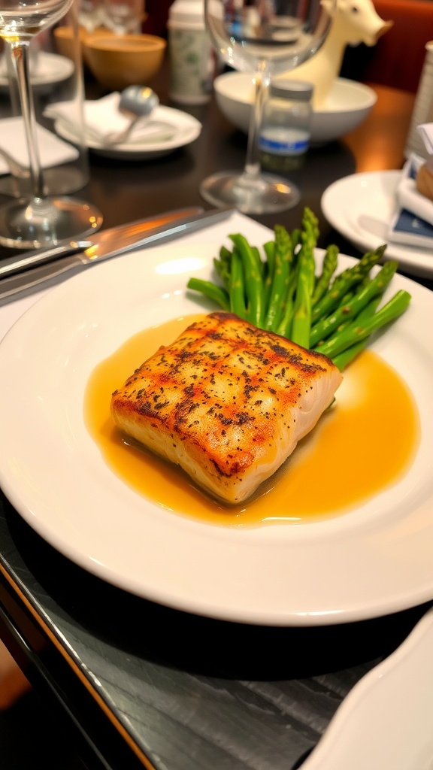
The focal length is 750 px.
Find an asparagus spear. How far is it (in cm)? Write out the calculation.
Position in the image: (304, 289)
Edge pixels: (300, 344), (309, 222)
Apparent size = sqrt((309 - 300)**2 + (344 - 222)**2) = 122 px
True size ~ 8.1 cm
Depth = focal length * true size / apparent size = 750 * 8.1 / 122 = 49.8 cm
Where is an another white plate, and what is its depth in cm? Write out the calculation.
Position in the image: (144, 146)
Edge pixels: (59, 134), (199, 131)
Apparent size = sqrt((199 - 59)**2 + (134 - 131)**2) = 140 px
True size ~ 13.2 cm
Depth = focal length * true size / apparent size = 750 * 13.2 / 140 = 70.7 cm
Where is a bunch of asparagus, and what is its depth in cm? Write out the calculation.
Position in the image: (304, 292)
Edge pixels: (190, 279), (400, 314)
Apparent size = sqrt((400 - 190)**2 + (314 - 279)**2) = 213 px
True size ~ 14.4 cm
Depth = focal length * true size / apparent size = 750 * 14.4 / 213 = 50.7 cm
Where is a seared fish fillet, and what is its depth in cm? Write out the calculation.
Position in the image: (226, 403)
Edge pixels: (113, 416), (337, 386)
Apparent size = sqrt((337 - 113)**2 + (416 - 386)**2) = 226 px
True size ~ 12.5 cm
Depth = focal length * true size / apparent size = 750 * 12.5 / 226 = 41.5 cm
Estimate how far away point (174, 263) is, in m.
0.523
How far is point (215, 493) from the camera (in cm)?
40.0
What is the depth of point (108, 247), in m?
0.534
